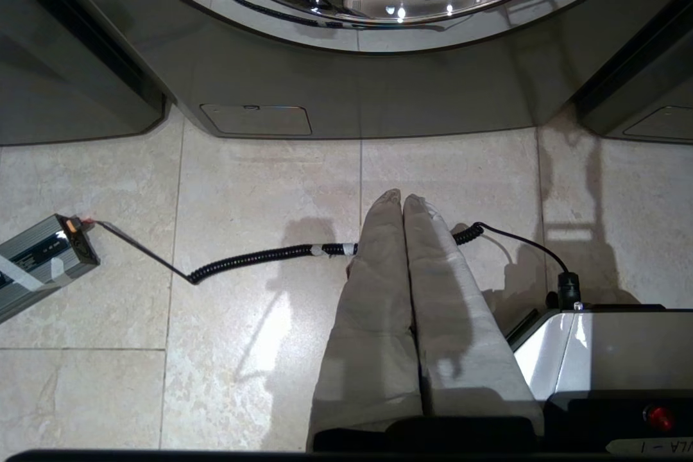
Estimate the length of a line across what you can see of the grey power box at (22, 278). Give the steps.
Actual span: about 11.0 cm
Endpoints: (2, 243), (35, 301)
Apparent span = sqrt((35 - 2)^2 + (301 - 243)^2) = 67 px
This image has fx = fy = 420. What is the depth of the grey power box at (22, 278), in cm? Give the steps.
Depth = focal length * actual span / apparent span = 420 * 11.0 / 67 = 69.0 cm
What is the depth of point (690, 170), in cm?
78.3
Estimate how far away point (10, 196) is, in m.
0.759
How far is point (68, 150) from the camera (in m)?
0.772
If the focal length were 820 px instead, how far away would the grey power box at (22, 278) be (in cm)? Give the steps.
Depth = focal length * actual span / apparent span = 820 * 11.0 / 67 = 134.6 cm
